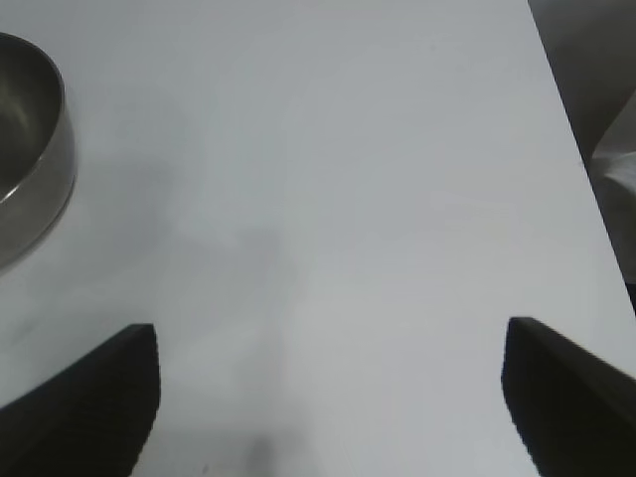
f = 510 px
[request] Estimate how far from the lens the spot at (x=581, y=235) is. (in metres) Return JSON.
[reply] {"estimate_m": 0.382}
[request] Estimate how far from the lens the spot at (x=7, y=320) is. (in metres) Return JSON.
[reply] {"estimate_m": 0.331}
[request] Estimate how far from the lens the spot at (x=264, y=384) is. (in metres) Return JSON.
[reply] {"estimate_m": 0.311}
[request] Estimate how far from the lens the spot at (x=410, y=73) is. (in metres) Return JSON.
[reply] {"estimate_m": 0.491}
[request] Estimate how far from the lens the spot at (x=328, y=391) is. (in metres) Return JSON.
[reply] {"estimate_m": 0.309}
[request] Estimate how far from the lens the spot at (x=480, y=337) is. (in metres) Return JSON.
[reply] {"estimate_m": 0.332}
